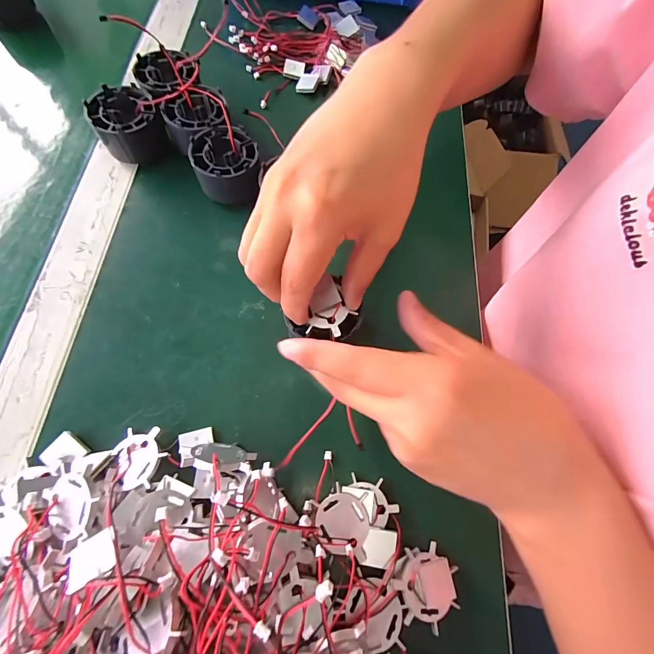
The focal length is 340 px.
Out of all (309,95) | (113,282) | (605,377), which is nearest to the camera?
(605,377)

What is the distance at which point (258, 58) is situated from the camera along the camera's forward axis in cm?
35.5

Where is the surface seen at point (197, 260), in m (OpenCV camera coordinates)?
(-0.103, -0.053, 0.274)

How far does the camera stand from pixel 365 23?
14.84 inches

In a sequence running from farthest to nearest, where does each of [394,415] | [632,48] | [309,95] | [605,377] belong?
[309,95] > [632,48] > [605,377] > [394,415]

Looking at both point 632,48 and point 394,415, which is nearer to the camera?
point 394,415

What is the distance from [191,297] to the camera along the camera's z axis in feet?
0.859

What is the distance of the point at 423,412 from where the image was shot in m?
0.134

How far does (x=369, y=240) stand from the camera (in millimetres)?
179

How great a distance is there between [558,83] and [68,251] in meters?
0.372

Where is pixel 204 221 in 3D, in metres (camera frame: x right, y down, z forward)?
(-0.101, -0.087, 0.286)

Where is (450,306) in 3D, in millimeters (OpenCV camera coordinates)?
(167, -28, 450)

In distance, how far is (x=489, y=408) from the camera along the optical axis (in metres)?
0.130

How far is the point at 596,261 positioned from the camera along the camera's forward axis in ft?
0.575

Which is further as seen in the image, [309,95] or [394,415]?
[309,95]

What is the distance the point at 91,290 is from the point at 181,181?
0.391ft

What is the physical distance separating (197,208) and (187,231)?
0.023m

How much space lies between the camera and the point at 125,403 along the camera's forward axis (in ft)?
0.754

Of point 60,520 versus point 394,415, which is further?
point 60,520

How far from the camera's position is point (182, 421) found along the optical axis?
0.228 meters

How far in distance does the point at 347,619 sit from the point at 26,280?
0.316 metres

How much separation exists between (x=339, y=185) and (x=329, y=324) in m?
0.090

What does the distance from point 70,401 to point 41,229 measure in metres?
0.149
